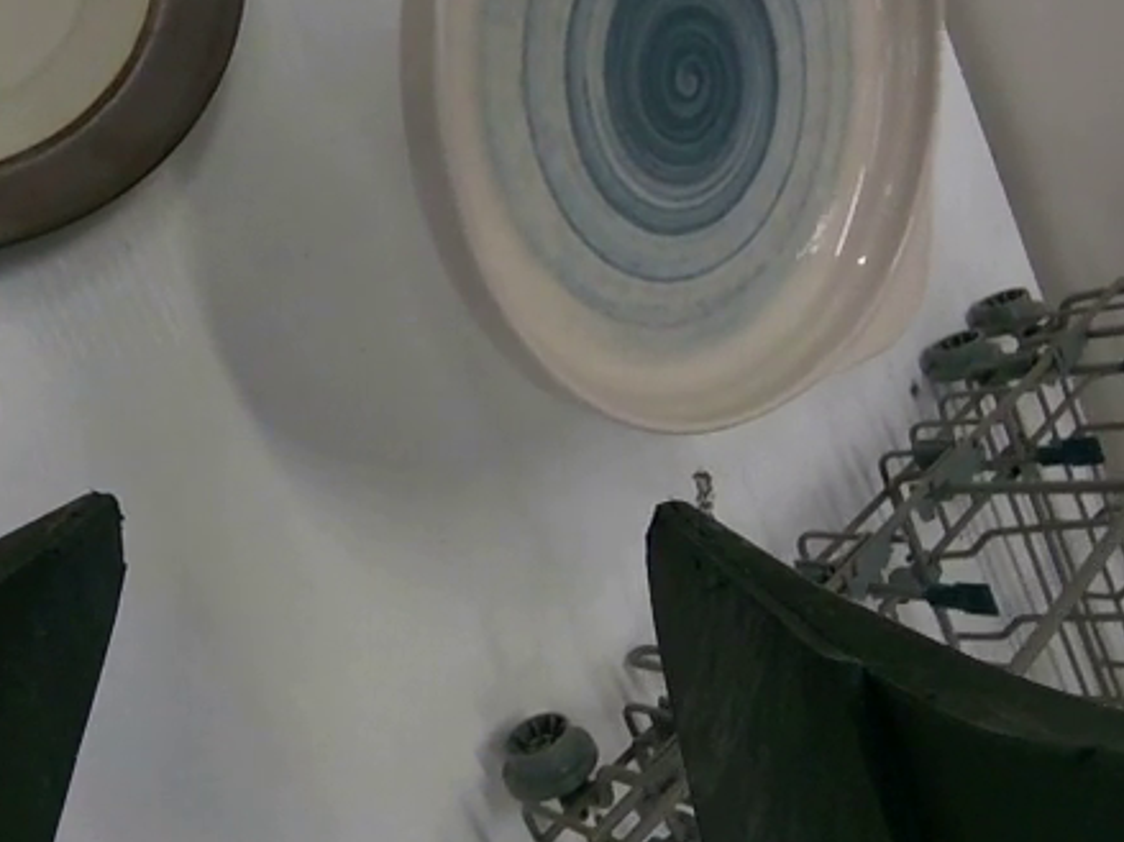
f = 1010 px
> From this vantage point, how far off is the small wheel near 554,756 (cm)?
Looks like 35.3cm.
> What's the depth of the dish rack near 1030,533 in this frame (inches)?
Close to 22.0in.
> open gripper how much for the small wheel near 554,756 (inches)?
The small wheel near 554,756: about 1.3in.
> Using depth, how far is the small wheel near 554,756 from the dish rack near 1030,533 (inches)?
Straight line: 14.3in.
